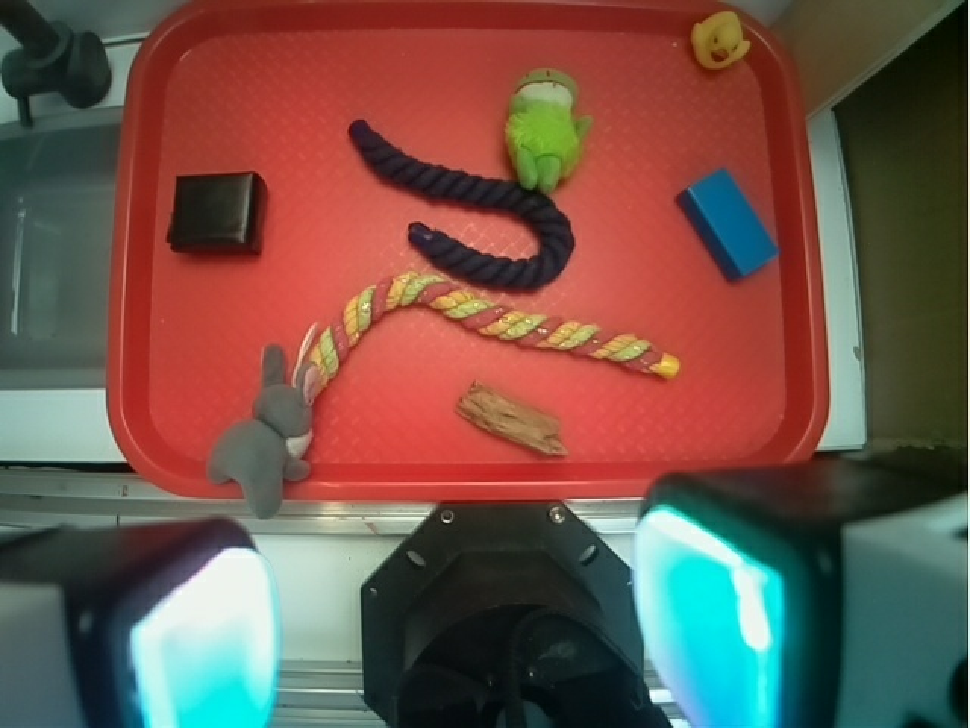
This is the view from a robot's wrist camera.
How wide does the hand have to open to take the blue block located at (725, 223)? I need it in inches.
about 1.3 inches
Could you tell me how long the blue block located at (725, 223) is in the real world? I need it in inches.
about 2.4 inches
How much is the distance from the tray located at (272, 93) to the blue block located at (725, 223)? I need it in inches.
about 10.9 inches
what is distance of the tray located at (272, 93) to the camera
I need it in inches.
about 11.3 inches
